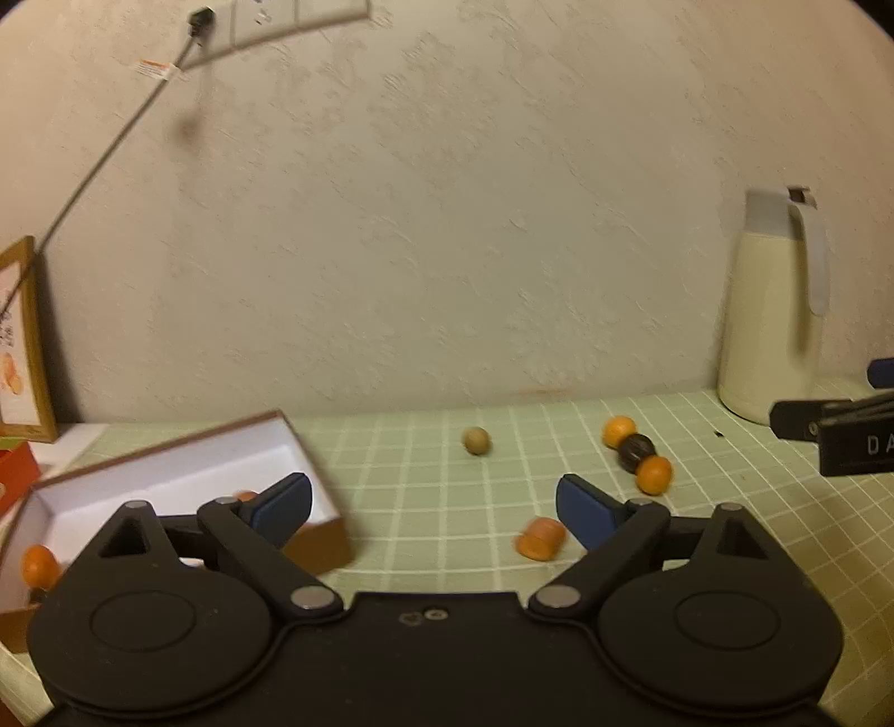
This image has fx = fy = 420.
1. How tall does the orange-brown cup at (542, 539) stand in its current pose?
About 1 inch.
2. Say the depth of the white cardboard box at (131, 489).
About 14 inches.
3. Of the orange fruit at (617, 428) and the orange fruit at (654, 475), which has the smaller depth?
The orange fruit at (654, 475).
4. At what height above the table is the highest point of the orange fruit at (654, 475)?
About 1 inch.
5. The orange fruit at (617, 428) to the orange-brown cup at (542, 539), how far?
About 6 inches.
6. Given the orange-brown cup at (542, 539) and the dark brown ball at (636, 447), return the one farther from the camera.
The dark brown ball.
